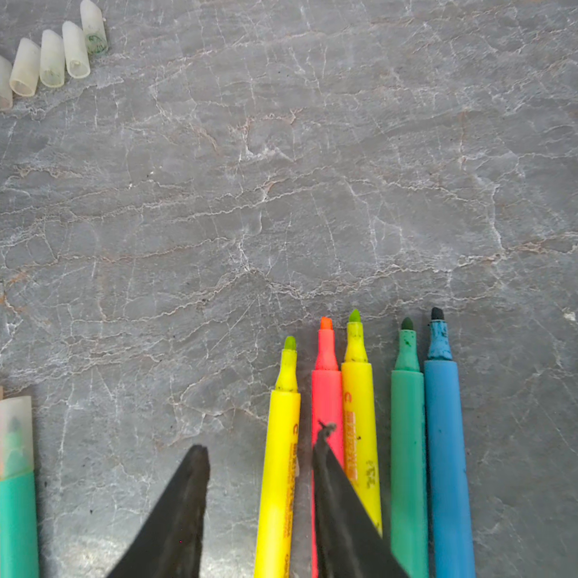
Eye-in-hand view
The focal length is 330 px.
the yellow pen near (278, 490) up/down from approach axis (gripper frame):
Down 0.06 metres.
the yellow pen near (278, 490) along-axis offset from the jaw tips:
0.03 metres.
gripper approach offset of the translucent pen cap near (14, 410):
0.06 metres.
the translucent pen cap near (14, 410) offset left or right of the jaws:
Left 0.12 metres.
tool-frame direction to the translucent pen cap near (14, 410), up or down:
Down.
